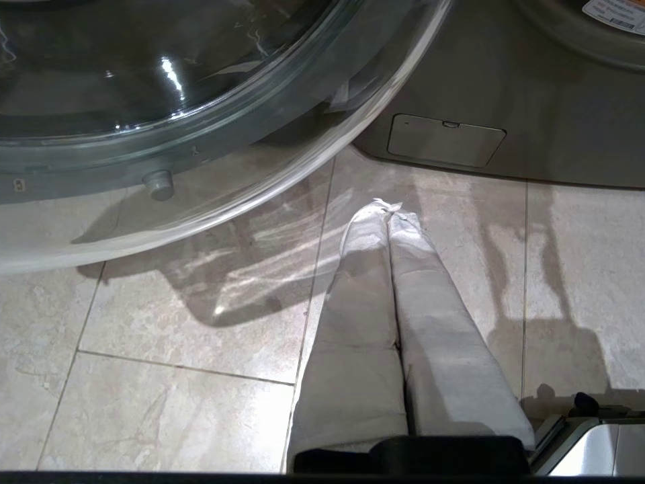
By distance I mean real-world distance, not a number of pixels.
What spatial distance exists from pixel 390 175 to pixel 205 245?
12.97 inches

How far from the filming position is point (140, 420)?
0.636 m

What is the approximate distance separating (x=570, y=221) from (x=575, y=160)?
11.3 centimetres

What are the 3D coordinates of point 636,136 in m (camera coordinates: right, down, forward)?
(0.431, -0.146, 0.576)

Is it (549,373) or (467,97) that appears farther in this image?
(549,373)

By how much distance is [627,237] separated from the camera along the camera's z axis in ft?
2.294

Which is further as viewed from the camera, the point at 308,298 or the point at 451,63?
the point at 308,298

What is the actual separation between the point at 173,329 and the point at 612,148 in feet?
2.311

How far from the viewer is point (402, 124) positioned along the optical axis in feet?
2.103

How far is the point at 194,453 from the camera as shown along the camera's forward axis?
619 millimetres

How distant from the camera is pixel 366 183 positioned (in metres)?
0.748

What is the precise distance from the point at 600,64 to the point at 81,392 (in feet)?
2.636

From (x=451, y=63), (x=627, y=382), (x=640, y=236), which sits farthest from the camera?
(x=640, y=236)

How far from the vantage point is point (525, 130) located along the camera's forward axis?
0.597 m

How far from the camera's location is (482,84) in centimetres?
52.9

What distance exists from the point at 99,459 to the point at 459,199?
0.673 metres

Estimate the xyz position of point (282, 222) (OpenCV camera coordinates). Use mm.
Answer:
(-65, -32, 730)

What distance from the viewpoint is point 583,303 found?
0.667 m

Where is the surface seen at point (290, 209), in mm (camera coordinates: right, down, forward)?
(-53, -54, 736)

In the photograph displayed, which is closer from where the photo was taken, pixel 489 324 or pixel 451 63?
pixel 451 63

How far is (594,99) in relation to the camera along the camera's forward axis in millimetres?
521

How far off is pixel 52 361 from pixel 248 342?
293 mm

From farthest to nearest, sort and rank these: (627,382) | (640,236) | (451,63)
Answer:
(640,236) > (627,382) > (451,63)
